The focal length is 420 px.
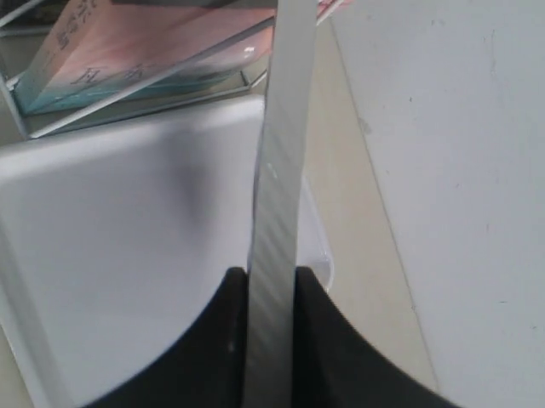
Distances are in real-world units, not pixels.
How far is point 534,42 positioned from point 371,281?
271 mm

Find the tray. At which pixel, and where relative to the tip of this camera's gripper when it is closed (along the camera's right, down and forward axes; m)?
(128, 221), offset (-0.098, -0.008, 0.170)

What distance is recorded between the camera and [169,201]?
31.4 centimetres

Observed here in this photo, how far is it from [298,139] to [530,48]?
0.343 metres

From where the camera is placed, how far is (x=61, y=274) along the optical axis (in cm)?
25.8

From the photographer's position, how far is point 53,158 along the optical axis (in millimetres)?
265

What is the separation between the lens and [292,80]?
0.343 feet

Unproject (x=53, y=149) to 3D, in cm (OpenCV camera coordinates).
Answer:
(-13.6, -2.3, 26.4)

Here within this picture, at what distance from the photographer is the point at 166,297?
298 mm

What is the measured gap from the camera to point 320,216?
0.423m

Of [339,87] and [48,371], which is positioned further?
[339,87]

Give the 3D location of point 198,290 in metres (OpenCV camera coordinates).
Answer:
(-0.054, 0.078, 0.316)

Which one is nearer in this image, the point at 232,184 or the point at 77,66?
the point at 77,66

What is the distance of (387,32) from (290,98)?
39.1cm

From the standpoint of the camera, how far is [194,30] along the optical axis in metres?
0.203

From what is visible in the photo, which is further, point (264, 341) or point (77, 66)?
point (77, 66)

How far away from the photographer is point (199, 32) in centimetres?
20.9

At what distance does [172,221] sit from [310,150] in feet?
0.580
